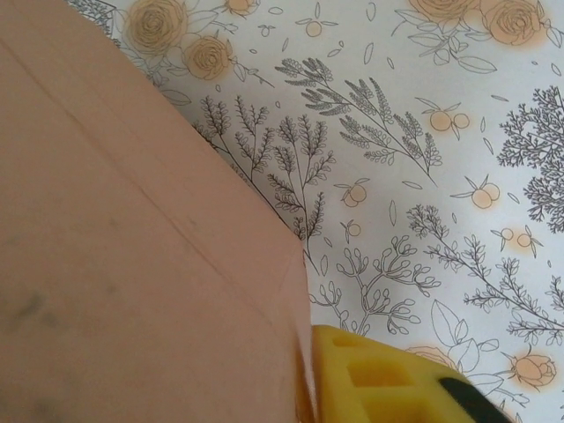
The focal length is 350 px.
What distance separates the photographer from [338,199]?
7.62 inches

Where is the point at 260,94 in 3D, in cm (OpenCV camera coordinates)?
(-1.4, -6.8, 20.1)

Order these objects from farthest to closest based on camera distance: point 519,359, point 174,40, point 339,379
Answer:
1. point 174,40
2. point 519,359
3. point 339,379

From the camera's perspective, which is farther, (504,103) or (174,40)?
(174,40)

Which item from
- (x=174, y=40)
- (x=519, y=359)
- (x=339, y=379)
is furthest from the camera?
(x=174, y=40)

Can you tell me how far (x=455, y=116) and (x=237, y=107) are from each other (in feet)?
0.403

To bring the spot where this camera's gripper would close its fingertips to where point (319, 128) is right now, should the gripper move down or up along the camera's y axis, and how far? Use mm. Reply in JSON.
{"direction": "up", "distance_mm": 83}

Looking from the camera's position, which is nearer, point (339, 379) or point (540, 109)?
point (339, 379)

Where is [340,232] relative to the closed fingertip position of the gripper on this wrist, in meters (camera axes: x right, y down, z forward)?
(0.030, -0.024, 0.099)

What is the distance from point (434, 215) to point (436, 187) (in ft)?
0.051

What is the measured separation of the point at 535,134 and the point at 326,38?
12.6cm

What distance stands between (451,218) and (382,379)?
13.7 centimetres

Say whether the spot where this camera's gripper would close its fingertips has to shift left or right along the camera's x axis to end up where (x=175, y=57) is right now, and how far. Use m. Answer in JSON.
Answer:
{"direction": "left", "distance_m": 0.068}

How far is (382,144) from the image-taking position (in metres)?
0.192

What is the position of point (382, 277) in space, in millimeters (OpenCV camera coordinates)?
(54, 36, 189)

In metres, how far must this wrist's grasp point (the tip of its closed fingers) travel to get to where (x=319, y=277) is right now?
0.101

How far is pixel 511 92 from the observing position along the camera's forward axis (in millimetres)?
185

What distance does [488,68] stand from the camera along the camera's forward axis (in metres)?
0.187

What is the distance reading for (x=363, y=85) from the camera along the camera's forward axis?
7.67 inches

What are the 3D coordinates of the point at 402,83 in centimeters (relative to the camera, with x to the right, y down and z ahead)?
(6.6, -7.2, 19.2)

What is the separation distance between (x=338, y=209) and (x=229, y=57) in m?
0.111

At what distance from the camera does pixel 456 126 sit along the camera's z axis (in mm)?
188

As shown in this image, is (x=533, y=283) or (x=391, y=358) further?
(x=533, y=283)

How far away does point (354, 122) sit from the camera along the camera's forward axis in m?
0.194

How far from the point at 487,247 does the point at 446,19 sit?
0.128 metres

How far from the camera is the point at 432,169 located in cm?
18.8

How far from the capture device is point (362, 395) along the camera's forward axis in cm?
5.9
